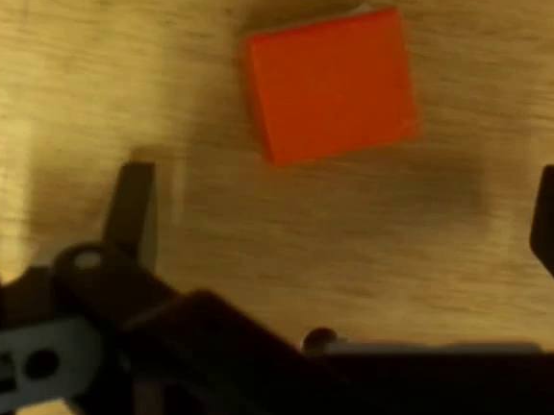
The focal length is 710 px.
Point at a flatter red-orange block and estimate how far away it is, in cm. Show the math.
Pixel: (332, 97)
Edge pixels: (252, 103), (409, 71)
Span in pixels = sqrt((409 - 252)^2 + (103 - 71)^2) = 160 px
Physical span ≈ 3.3 cm
Distance from the camera = focal length * physical span / span in pixels = 710 * 3.3 / 160 = 14.6 cm
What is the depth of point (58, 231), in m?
0.165
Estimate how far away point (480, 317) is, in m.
0.174
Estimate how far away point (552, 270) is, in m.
0.153
